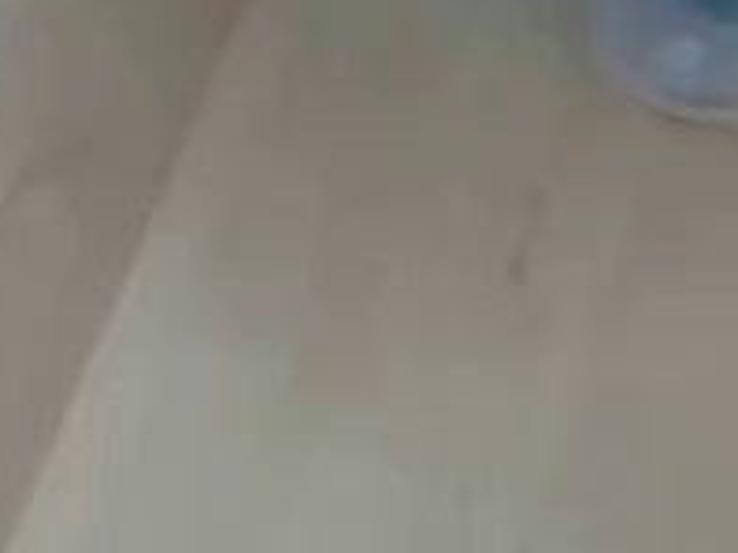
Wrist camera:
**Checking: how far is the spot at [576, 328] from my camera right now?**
Around 245 mm.

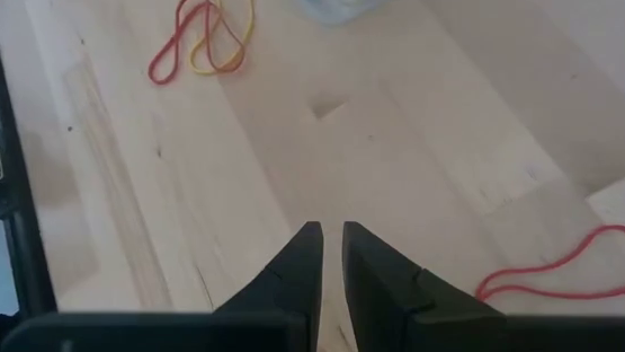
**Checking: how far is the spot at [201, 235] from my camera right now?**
Around 236 mm.

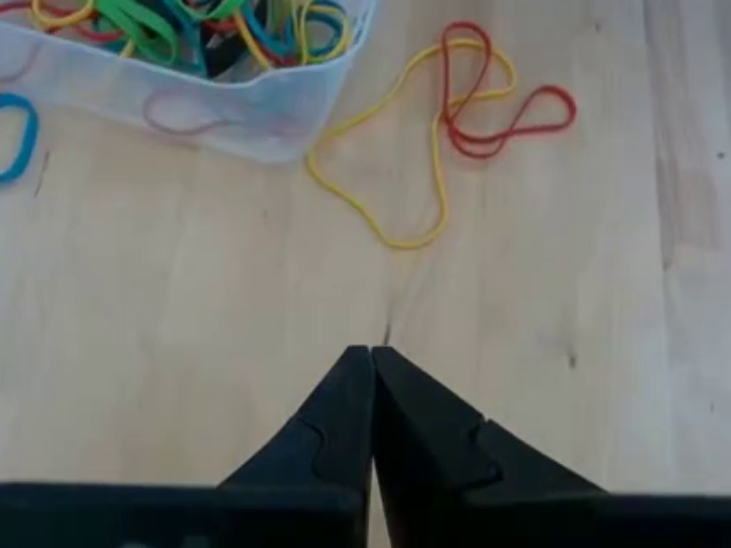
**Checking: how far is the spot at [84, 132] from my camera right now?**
Around 243 mm.

